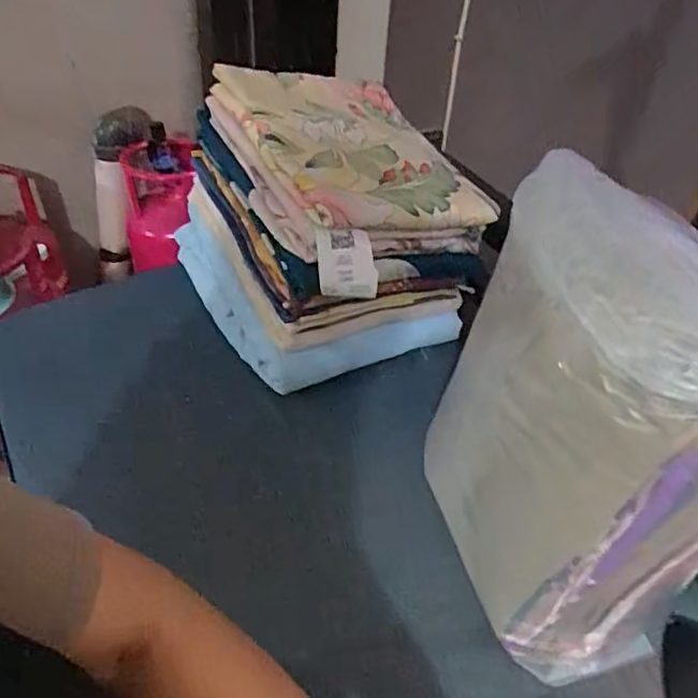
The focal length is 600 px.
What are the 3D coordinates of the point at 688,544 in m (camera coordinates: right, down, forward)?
(0.247, 0.142, 0.438)

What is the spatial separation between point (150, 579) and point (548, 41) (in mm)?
1044

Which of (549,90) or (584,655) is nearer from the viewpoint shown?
(584,655)

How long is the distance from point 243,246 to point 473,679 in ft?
1.822

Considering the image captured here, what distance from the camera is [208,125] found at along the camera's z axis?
790mm

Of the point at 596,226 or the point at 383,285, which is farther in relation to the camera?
the point at 383,285

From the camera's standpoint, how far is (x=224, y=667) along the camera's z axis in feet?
1.146

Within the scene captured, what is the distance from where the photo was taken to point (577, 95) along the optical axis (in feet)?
3.803

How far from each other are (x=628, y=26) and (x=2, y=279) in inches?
50.28

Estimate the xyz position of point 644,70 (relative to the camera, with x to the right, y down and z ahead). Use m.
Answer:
(0.543, -0.511, 1.106)

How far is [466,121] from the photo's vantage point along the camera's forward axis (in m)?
1.089

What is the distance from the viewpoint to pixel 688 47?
109.1 centimetres

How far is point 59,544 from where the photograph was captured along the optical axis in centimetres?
28.8

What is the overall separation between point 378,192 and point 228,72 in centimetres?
25.5

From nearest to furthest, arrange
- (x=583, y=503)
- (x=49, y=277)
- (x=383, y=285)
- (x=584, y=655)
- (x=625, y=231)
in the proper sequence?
1. (x=625, y=231)
2. (x=583, y=503)
3. (x=584, y=655)
4. (x=383, y=285)
5. (x=49, y=277)

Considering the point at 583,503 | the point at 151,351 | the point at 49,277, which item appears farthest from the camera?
the point at 49,277

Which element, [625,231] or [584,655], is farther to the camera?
[584,655]

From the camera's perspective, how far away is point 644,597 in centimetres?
49.4

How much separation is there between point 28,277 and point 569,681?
1.282 m

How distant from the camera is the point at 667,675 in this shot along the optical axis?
0.551m

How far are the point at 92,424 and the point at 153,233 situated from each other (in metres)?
1.037

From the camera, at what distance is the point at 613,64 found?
1095 millimetres

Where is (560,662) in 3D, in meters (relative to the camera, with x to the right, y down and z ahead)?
(0.187, 0.277, 0.534)
